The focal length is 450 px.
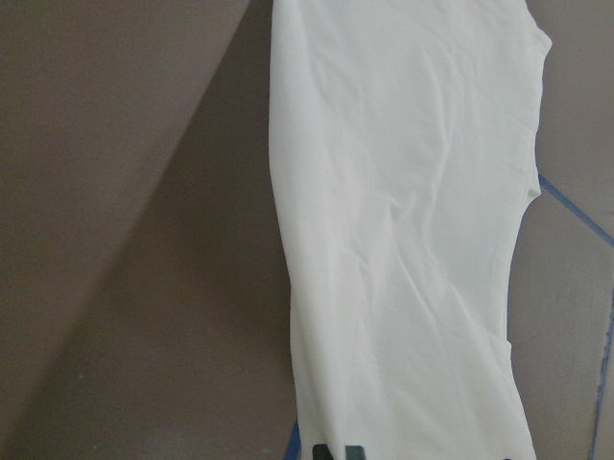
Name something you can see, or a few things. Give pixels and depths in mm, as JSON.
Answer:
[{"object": "cloth hanging away", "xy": [403, 241], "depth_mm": 327}]

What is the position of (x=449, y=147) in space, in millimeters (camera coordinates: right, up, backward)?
(119, 72, -374)

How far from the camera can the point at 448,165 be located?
37.3cm

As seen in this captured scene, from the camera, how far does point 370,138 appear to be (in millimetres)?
324

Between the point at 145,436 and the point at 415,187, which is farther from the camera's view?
the point at 415,187

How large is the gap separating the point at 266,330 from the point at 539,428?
13.17 inches

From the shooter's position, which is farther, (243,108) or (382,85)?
(382,85)

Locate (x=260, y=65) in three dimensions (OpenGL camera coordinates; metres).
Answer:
(-0.032, 0.116, -0.308)

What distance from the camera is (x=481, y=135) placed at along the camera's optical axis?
1.348 feet

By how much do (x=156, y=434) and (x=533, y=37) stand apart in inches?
20.85

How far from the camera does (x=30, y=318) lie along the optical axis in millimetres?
228

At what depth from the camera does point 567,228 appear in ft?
1.663

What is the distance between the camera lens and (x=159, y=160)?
26.7 cm

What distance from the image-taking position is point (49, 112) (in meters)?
0.239

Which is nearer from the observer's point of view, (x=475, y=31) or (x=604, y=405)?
(x=475, y=31)

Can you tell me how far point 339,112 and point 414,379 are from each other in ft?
0.621

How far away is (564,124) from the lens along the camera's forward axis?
521 mm

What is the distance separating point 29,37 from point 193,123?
95 millimetres
